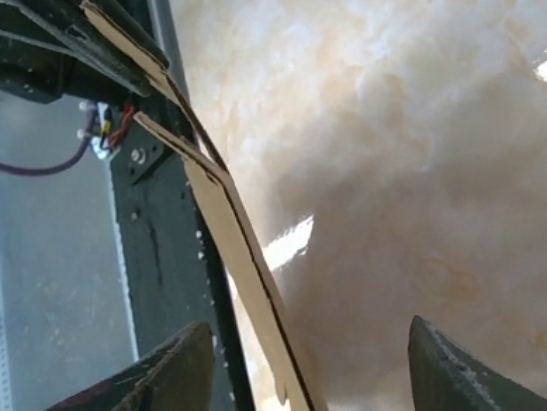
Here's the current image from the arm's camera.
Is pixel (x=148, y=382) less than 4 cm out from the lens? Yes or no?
no
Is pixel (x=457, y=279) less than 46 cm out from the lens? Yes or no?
yes
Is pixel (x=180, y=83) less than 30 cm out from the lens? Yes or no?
no
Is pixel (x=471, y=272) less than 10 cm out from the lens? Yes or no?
no
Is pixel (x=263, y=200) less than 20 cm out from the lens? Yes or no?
no
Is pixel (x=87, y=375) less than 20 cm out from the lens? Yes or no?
no
